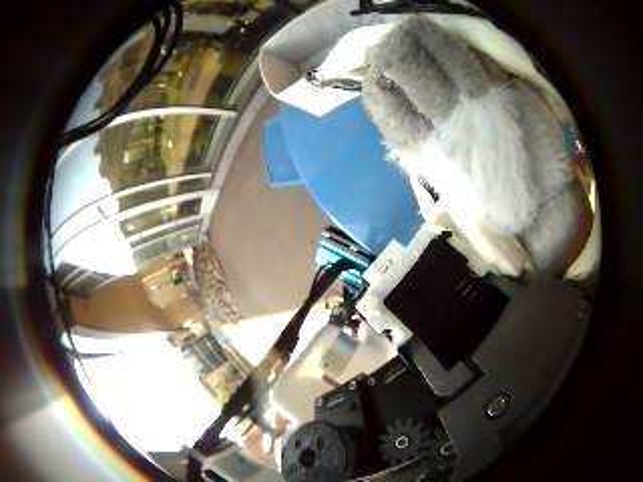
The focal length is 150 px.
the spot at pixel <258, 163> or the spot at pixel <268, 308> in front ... spot at pixel <258, 163>
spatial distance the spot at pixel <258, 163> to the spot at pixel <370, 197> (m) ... 1.72
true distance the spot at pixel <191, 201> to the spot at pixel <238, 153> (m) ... 1.51
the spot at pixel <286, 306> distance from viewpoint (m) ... 2.23
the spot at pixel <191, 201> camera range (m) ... 2.36
